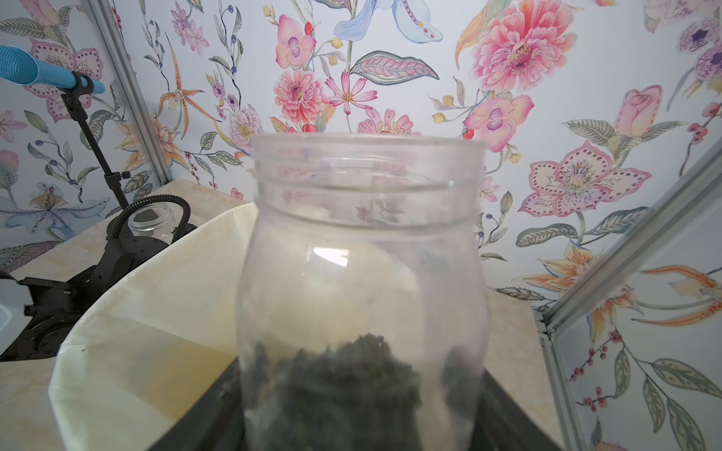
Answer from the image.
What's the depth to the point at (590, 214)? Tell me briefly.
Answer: Close to 0.485 metres.
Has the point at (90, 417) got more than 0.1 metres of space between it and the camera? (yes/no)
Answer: Yes.
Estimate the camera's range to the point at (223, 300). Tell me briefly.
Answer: Estimated at 0.320 metres.
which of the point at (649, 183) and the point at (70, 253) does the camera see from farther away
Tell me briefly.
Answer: Farther: the point at (70, 253)
